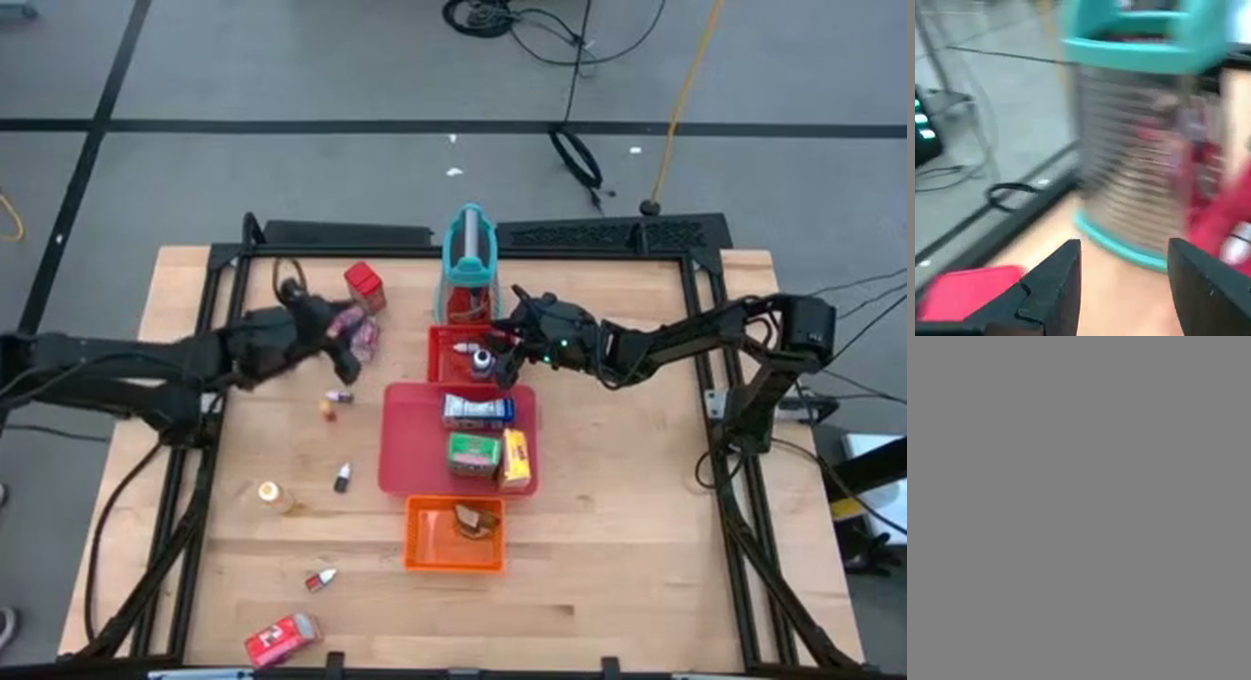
alignment offset from the gripper axis to the red box located at [968, 295]: 9.1cm to the left, 8.5cm down
lateral correction for the teal stand located at [1146, 137]: right
wrist-cam vertical offset from the tool axis to the teal stand located at [1146, 137]: 0.8cm up
